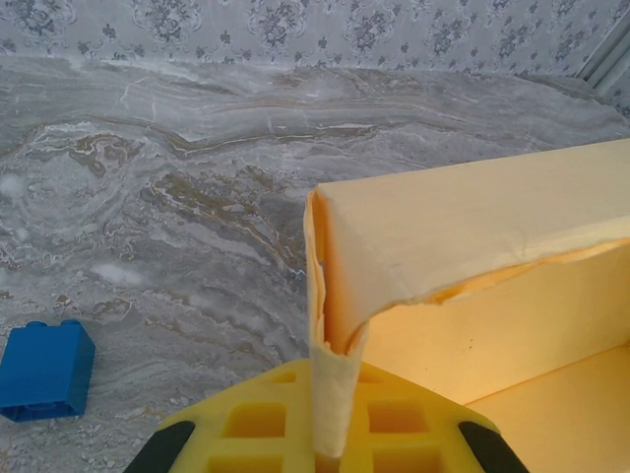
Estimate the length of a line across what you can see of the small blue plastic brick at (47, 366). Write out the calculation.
Actual span ≈ 4.8 cm
Edge pixels: (47, 325), (47, 418)
Apparent span = 418 - 325 = 93 px
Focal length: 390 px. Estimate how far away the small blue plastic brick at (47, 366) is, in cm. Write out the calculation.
Depth = focal length · actual span / apparent span = 390 · 4.8 / 93 = 20.1 cm
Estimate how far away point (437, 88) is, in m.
0.493
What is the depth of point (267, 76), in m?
0.427
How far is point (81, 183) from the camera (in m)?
0.291
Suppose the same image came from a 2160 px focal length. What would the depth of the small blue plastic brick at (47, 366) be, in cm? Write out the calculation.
Depth = focal length · actual span / apparent span = 2160 · 4.8 / 93 = 111.5 cm
